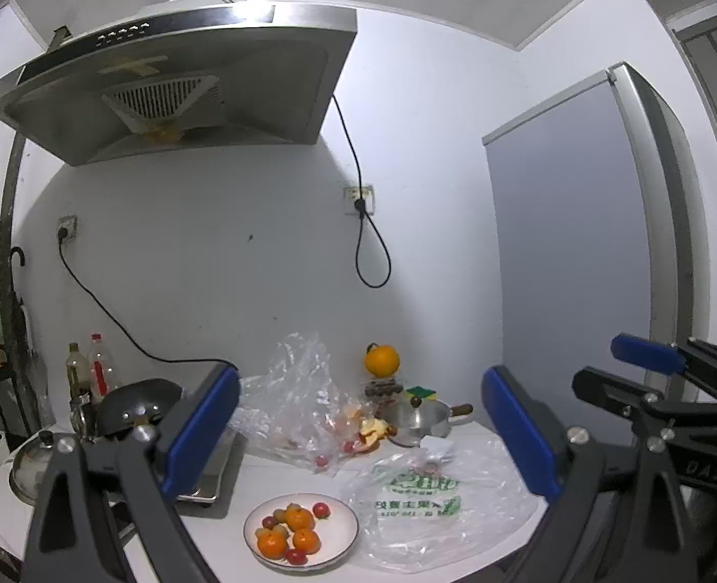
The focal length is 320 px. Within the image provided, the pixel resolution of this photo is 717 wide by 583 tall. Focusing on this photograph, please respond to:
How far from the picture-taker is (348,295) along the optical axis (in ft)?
3.087

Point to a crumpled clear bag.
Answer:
[299, 393]

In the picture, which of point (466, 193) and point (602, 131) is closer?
point (602, 131)

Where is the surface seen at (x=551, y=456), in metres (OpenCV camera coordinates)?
(0.052, 0.045, 0.064)

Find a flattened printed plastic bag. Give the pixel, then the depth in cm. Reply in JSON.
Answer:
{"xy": [427, 503], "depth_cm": 45.1}

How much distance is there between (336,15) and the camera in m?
0.394

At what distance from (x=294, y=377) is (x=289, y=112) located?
2.135 ft

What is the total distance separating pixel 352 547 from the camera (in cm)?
34.0

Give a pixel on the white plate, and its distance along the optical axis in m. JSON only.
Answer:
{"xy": [332, 542], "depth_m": 0.363}

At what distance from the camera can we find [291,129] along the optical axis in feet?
2.653

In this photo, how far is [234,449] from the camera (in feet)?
2.161

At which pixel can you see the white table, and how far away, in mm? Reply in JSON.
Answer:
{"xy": [268, 470], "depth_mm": 580}

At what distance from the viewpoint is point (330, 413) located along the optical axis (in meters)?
0.651

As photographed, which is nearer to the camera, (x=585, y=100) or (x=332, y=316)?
(x=585, y=100)

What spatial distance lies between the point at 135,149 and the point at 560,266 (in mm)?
1250

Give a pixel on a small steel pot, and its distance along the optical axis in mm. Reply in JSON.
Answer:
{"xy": [420, 421], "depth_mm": 692}

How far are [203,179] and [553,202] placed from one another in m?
0.962

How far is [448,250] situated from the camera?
1.031 metres

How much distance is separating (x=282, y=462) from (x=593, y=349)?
2.405 ft

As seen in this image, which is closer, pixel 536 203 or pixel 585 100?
pixel 585 100

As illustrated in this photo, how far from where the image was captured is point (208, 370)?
83.3 centimetres

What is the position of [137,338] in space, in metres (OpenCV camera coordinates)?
(-0.665, 0.148, 0.773)
